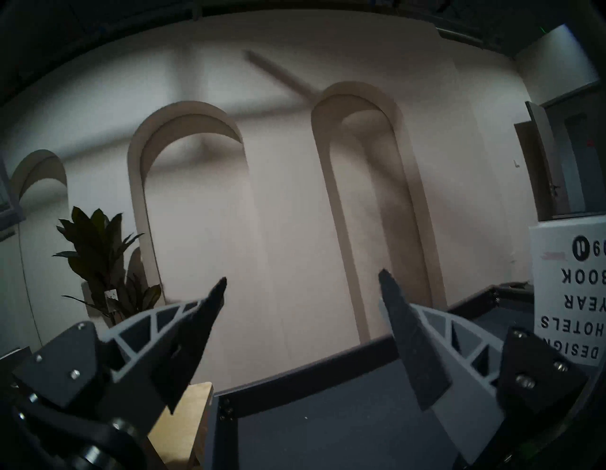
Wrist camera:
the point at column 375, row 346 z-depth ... 42.0 centimeters
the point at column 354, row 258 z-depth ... 182.1 centimeters
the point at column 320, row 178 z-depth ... 160.1 centimeters
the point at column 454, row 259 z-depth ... 175.7 centimeters
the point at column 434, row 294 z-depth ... 186.2 centimeters
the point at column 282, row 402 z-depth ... 37.5 centimeters
